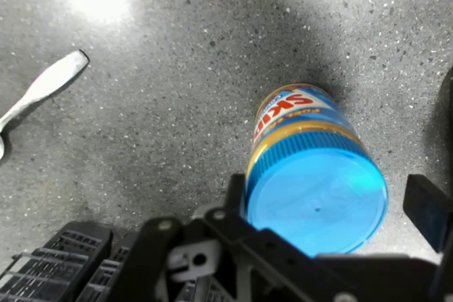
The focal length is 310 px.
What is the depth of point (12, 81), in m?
0.260
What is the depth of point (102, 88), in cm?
26.1
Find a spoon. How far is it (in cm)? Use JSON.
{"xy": [67, 67], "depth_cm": 24.9}
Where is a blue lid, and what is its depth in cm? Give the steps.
Position in the image: (317, 189)
Opposite edges: (258, 159), (380, 223)
Span in pixels = √((380 - 258)² + (223 - 159)²) = 138 px
Real span ≈ 6.9 cm
Distance = focal length × real span / span in pixels = 310 × 6.9 / 138 = 15.5 cm
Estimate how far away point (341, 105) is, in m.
0.265
